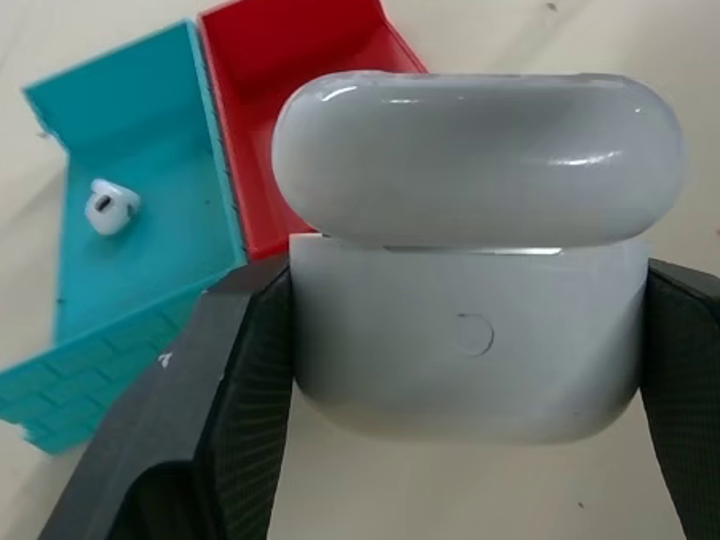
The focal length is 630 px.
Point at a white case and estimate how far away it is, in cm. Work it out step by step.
Position in the image: (470, 258)
Edge pixels: (295, 335), (638, 342)
Size in the image = √((638 − 295)² + (342 − 335)²) = 343 px
Real size ≈ 4.8 cm
Distance = focal length × real size ÷ size in the image = 630 × 4.8 ÷ 343 = 8.8 cm
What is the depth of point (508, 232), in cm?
8.0
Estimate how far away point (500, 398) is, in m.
0.08
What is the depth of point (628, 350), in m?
0.09
